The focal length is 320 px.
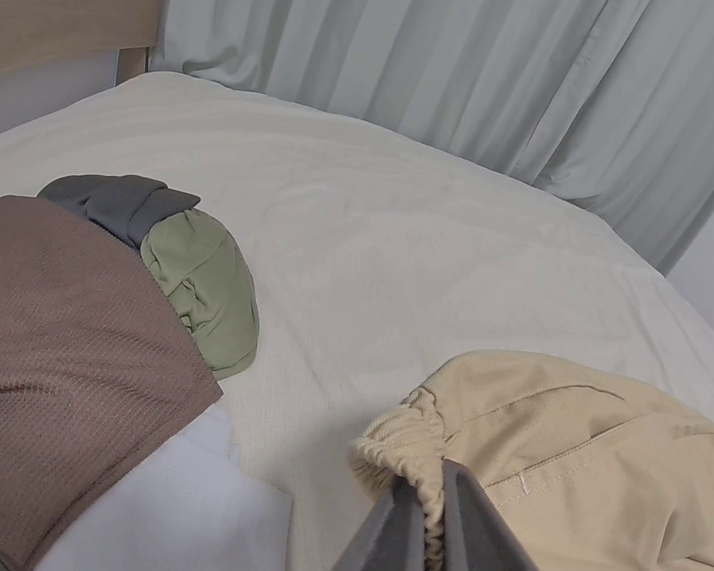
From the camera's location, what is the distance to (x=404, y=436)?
0.269ft

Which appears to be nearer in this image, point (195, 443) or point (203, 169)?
point (195, 443)

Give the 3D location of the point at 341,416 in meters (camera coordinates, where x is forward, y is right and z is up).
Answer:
(0.204, -0.012, -0.086)

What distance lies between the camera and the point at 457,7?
0.80m

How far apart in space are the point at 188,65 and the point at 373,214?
90.7 cm

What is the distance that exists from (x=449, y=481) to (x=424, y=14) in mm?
1205

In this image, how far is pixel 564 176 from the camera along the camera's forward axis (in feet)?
3.76

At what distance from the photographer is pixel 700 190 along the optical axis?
3.532 feet

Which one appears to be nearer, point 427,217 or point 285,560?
point 285,560

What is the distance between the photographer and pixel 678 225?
1229 millimetres

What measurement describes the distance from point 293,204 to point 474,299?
25.4 cm

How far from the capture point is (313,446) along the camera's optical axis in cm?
18.4

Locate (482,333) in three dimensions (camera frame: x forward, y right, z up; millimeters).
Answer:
(305, 126, -48)

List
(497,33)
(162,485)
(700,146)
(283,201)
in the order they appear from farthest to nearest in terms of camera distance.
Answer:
1. (700,146)
2. (497,33)
3. (283,201)
4. (162,485)

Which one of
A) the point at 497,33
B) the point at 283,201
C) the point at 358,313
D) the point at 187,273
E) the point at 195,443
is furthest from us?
the point at 497,33

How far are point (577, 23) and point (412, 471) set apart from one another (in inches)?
56.54

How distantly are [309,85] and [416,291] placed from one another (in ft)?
3.17

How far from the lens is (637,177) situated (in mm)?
1114

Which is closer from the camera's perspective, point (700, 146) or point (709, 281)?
point (700, 146)

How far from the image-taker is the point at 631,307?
487 millimetres

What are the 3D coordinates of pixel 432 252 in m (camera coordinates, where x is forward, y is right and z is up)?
(0.409, 0.097, 0.043)

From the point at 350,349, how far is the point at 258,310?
0.266 feet

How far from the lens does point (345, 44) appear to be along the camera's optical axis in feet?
2.91
